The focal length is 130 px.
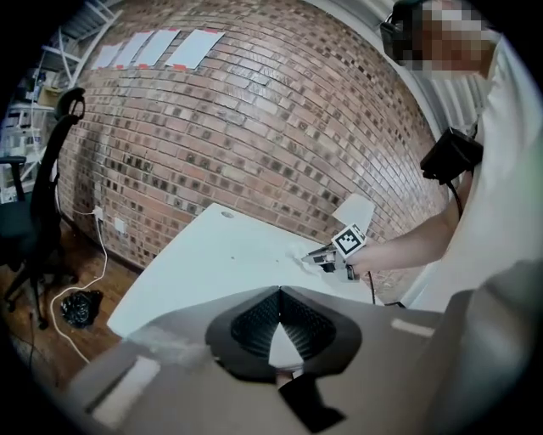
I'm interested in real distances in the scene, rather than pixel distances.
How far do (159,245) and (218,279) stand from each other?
28.35 inches

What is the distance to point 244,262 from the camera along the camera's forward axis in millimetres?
321

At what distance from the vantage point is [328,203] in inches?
28.71

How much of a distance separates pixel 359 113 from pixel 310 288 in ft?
3.129

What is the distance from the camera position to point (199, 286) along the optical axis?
19.7 centimetres

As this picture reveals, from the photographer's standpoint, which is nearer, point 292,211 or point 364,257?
point 364,257

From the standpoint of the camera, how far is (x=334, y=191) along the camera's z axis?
0.707 m

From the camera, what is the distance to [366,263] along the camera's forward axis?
0.284 meters

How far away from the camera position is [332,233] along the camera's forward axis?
2.670 ft

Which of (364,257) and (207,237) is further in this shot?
(207,237)

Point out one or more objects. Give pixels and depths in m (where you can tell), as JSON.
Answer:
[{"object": "tissue", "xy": [303, 254]}, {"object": "table", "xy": [212, 254], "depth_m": 0.290}, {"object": "brick wall", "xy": [254, 111], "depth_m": 0.487}, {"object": "office chair", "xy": [48, 167]}]

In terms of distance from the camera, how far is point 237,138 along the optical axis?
20.55 inches

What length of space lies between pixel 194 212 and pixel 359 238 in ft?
2.355

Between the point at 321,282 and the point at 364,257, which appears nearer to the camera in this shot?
the point at 364,257

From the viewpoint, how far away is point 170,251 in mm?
226

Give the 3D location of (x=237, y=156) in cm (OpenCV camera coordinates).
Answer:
(-17.8, -30.3, 55.4)

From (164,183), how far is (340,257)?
0.823 metres

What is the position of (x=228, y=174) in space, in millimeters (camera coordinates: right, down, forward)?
(-226, -224, 576)
